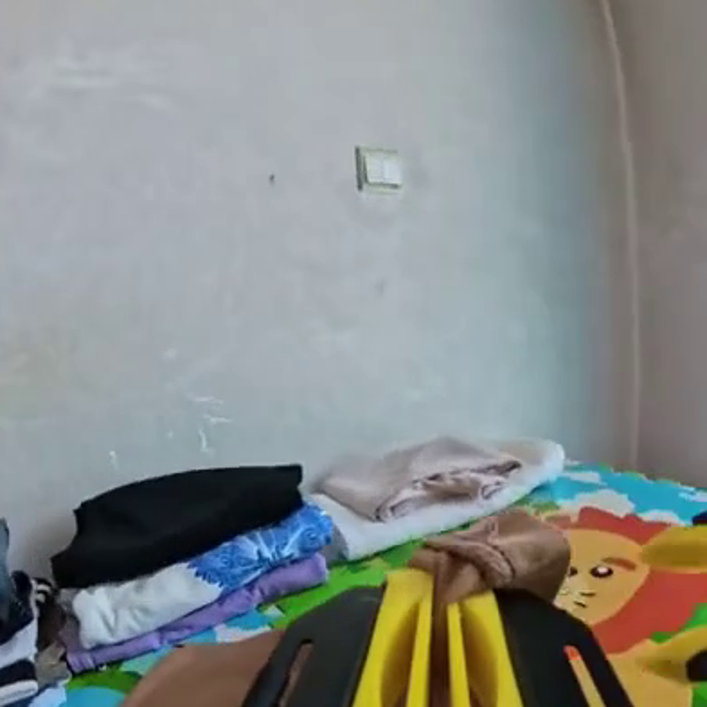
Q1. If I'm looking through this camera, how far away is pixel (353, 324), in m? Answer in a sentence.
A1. Seen from the camera, pixel (353, 324) lies at a depth of 1.253 m.

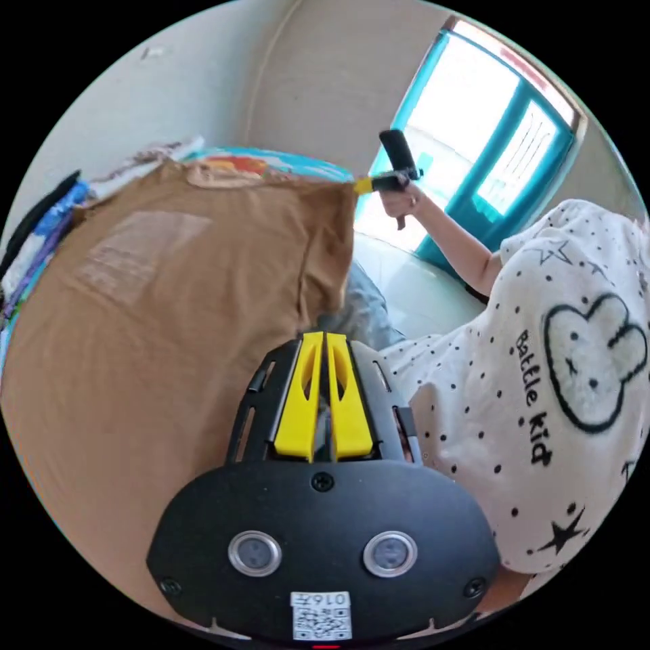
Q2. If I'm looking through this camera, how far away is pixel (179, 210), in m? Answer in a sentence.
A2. Seen from the camera, pixel (179, 210) lies at a depth of 0.247 m.

